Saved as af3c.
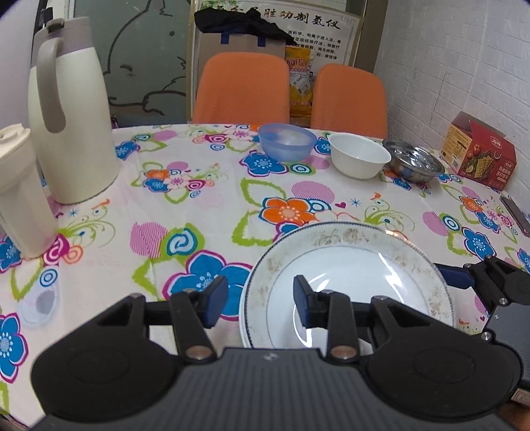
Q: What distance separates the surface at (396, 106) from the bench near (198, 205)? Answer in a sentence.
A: The surface at (396, 106) and the bench near (198, 205) are 49.0 inches apart.
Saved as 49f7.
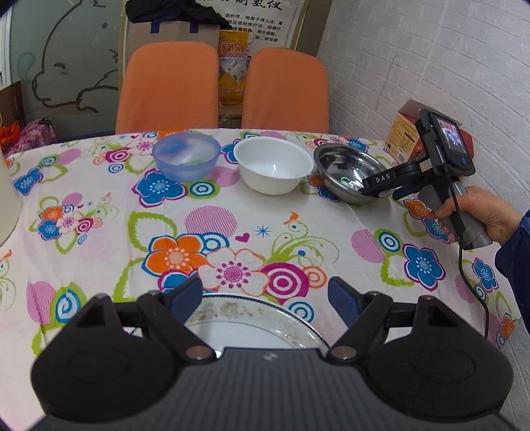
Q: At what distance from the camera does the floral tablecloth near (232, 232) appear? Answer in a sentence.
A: The floral tablecloth near (232, 232) is at a depth of 11.7 inches.
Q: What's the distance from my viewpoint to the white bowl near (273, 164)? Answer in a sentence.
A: The white bowl near (273, 164) has a depth from the camera of 16.0 inches.
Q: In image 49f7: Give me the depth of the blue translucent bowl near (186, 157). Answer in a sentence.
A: The estimated depth of the blue translucent bowl near (186, 157) from the camera is 15.0 inches.
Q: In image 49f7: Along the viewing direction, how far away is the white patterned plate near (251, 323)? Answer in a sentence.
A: From where the picture was taken, the white patterned plate near (251, 323) is about 7.7 inches away.
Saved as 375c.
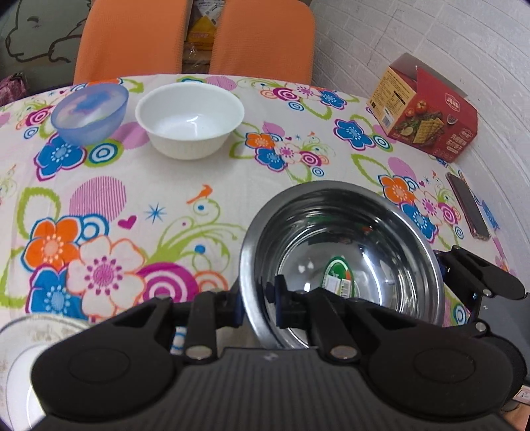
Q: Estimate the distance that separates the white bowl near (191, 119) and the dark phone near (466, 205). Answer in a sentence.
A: Measured in 3D, the distance from the white bowl near (191, 119) to the dark phone near (466, 205) is 20.4 inches.
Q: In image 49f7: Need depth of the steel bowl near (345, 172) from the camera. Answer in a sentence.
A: Seen from the camera, the steel bowl near (345, 172) lies at a depth of 17.1 inches.
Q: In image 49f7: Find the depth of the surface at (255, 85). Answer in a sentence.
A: Seen from the camera, the surface at (255, 85) lies at a depth of 33.1 inches.
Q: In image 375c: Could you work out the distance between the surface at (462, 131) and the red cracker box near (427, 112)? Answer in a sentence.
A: The actual distance between the surface at (462, 131) and the red cracker box near (427, 112) is close to 5.0 inches.
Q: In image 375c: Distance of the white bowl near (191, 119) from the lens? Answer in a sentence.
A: Seen from the camera, the white bowl near (191, 119) lies at a depth of 11.1 inches.
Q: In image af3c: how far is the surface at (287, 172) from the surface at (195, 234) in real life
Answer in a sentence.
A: The real-world distance between the surface at (195, 234) and the surface at (287, 172) is approximately 7.6 inches.
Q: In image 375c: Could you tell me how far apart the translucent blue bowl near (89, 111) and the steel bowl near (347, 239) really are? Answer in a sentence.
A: The translucent blue bowl near (89, 111) and the steel bowl near (347, 239) sit about 14.2 inches from each other.
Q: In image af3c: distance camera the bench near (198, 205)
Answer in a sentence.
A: From the lens, the bench near (198, 205) is about 12.1 inches away.
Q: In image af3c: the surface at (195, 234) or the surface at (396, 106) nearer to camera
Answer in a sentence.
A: Of the surface at (396, 106) and the surface at (195, 234), the one nearer the lens is the surface at (195, 234).
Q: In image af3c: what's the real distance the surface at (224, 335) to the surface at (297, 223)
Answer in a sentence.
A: From the surface at (224, 335) to the surface at (297, 223) it is 6.5 inches.
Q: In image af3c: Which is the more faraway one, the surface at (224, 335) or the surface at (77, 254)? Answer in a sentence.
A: Comparing how far the surface at (224, 335) and the surface at (77, 254) are from the camera, the farther is the surface at (77, 254).
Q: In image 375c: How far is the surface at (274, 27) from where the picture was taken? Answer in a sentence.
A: The z-distance from the camera to the surface at (274, 27) is 26.4 inches.
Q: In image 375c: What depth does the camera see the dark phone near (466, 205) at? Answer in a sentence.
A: Seen from the camera, the dark phone near (466, 205) lies at a depth of 15.2 inches.
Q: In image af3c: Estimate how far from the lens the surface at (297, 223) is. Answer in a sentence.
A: In camera coordinates, the surface at (297, 223) has a depth of 12.0 inches.
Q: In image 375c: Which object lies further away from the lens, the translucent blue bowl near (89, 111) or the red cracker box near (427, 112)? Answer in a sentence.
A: As for the translucent blue bowl near (89, 111) and the red cracker box near (427, 112), the farther away is the red cracker box.
